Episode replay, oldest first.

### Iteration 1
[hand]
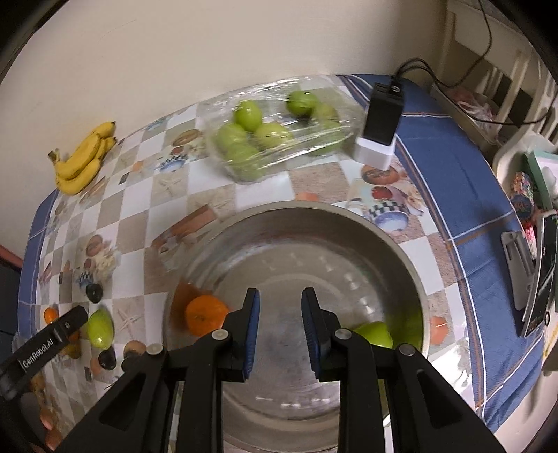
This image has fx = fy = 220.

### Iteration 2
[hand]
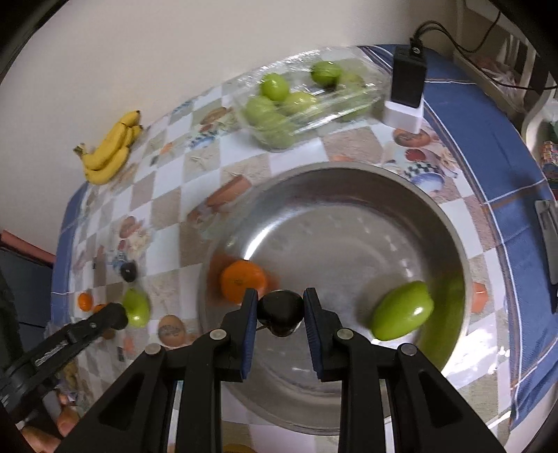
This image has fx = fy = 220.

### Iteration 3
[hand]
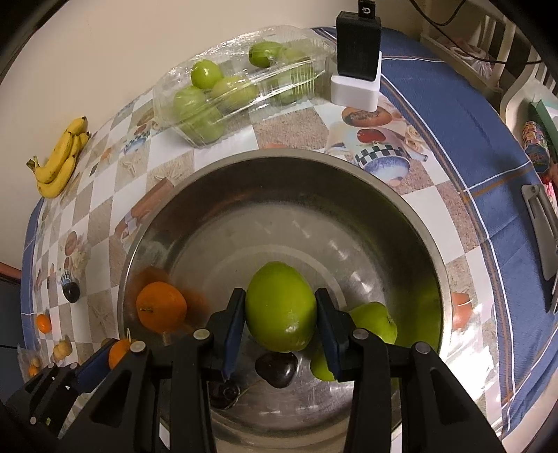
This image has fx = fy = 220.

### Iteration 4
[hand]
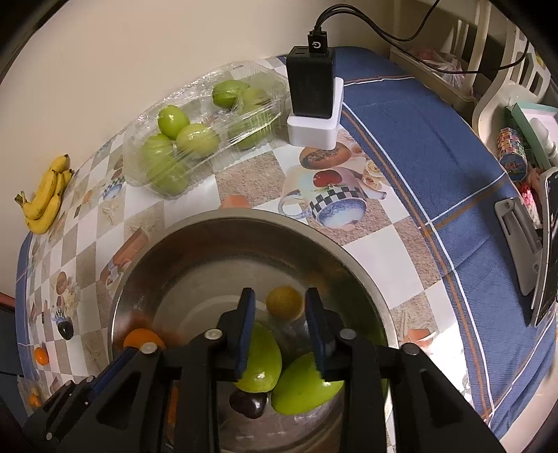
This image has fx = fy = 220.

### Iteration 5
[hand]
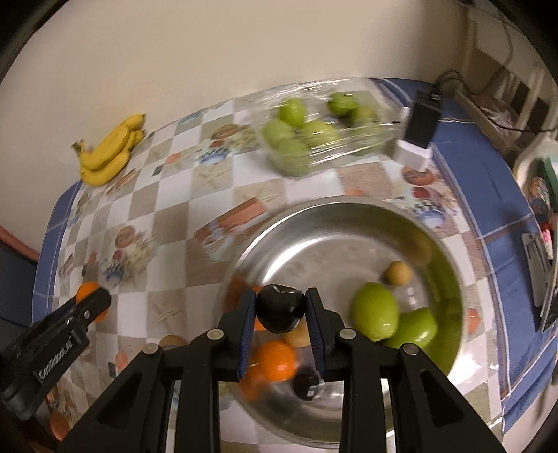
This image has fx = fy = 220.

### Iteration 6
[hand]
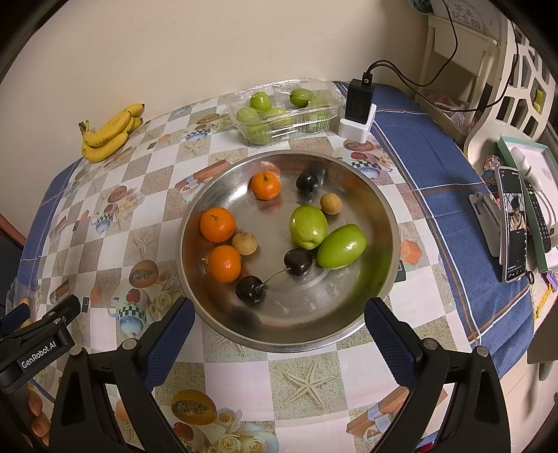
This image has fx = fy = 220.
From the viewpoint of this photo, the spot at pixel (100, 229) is 28.5 centimetres away.
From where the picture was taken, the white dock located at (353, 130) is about 29.5 centimetres away.
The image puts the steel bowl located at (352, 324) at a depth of 16.0 centimetres.
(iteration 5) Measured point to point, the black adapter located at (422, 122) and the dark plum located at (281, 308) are 24.6 centimetres apart.
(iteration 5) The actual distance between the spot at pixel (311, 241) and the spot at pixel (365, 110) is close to 19.5 centimetres.
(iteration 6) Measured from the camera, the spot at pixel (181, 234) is 21.9 centimetres away.
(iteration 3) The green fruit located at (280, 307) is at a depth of 10.0 centimetres.
